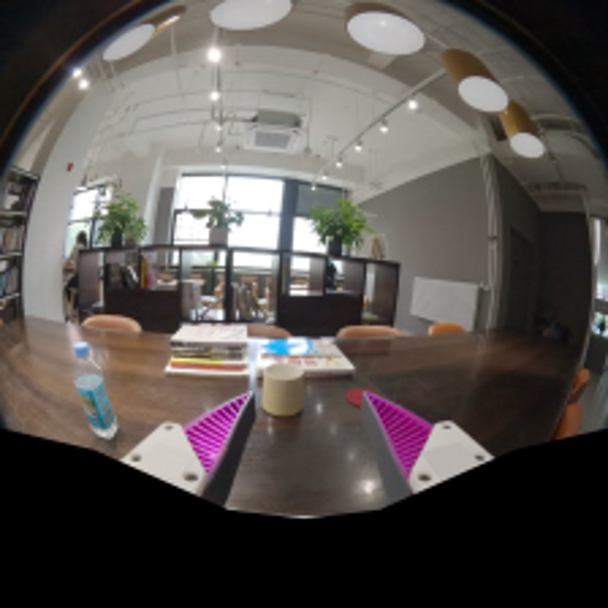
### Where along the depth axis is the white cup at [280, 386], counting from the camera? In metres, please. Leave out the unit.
0.44

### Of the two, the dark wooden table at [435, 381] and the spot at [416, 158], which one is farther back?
spot at [416, 158]

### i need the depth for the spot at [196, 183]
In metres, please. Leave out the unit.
5.45

